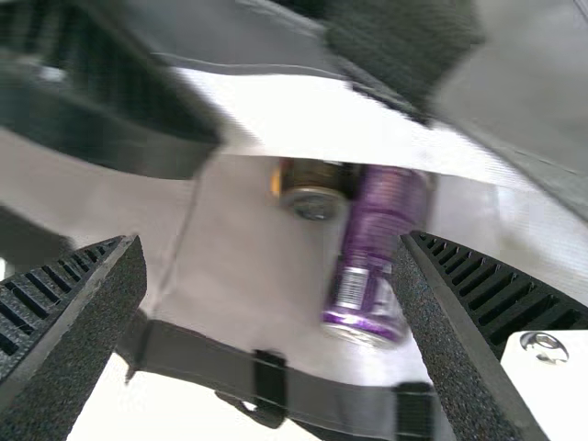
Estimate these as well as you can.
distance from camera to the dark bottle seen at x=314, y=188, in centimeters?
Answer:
Approximately 28.0 cm.
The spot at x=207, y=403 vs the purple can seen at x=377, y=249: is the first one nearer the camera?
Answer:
No.
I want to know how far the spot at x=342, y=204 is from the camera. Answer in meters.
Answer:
Approximately 0.287 m.
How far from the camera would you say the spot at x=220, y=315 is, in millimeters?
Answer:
Approximately 232 mm.
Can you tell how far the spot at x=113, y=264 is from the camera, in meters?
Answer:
Approximately 0.095 m.
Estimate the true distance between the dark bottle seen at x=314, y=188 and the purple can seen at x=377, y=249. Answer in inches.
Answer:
Approximately 2.7 in.
